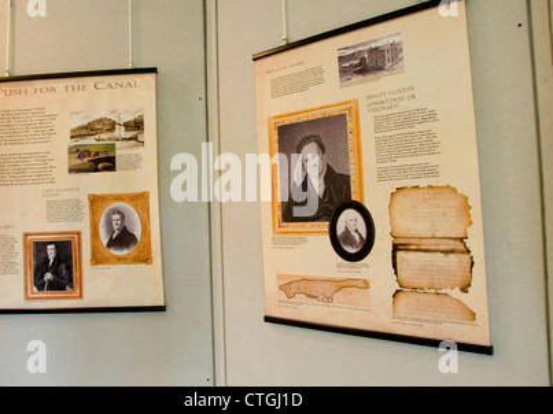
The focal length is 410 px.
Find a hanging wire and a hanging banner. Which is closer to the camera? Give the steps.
Hanging wire: at (8, 36), depth ~ 153.5 cm
Hanging banner: at (376, 181), depth ~ 119.0 cm
Comparison: 119.0 < 153.5
Closer to the camera: hanging banner
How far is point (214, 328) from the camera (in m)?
1.43
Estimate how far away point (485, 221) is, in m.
1.09
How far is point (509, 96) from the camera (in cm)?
107.8
